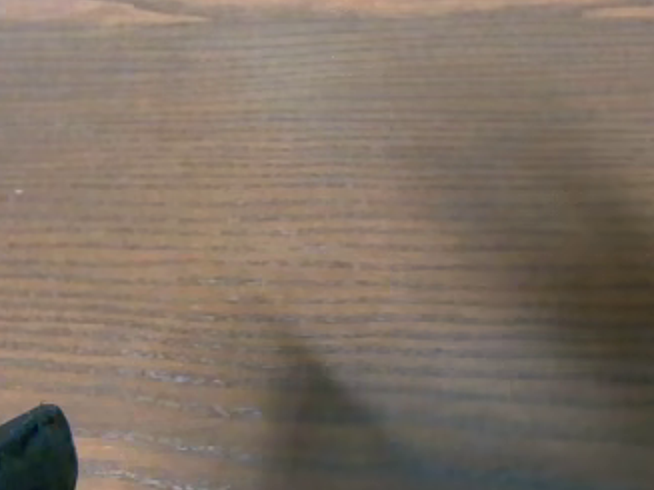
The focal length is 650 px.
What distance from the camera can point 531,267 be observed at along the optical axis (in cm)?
17.7

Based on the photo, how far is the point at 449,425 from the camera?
15.8 cm

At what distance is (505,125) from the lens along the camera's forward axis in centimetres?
20.4

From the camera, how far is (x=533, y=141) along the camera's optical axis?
0.20 meters

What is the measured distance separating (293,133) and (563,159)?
0.09 meters

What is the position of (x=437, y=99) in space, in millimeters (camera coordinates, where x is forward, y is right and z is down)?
(213, 37, -49)

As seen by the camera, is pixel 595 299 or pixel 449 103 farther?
pixel 449 103

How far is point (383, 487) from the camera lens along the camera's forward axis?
0.15m

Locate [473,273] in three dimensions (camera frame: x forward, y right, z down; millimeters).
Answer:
(179, 41, 8)

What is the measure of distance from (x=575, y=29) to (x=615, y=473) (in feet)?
0.50

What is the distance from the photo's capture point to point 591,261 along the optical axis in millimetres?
176

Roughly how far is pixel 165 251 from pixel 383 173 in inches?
2.72

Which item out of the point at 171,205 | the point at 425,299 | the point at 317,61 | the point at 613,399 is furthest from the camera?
the point at 317,61

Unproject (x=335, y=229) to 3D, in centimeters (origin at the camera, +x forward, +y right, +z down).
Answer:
(19.2, 0.3, -0.5)

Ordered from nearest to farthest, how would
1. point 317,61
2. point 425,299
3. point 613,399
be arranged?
point 613,399 < point 425,299 < point 317,61

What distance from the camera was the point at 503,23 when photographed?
22.9 centimetres

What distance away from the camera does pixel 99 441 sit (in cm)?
16.8

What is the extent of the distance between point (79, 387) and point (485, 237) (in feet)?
0.38

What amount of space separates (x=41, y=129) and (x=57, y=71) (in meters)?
0.03

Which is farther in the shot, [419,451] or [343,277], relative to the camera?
[343,277]

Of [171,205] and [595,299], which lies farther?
[171,205]

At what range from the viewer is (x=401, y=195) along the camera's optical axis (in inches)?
7.67

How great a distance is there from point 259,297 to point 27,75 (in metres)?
0.13
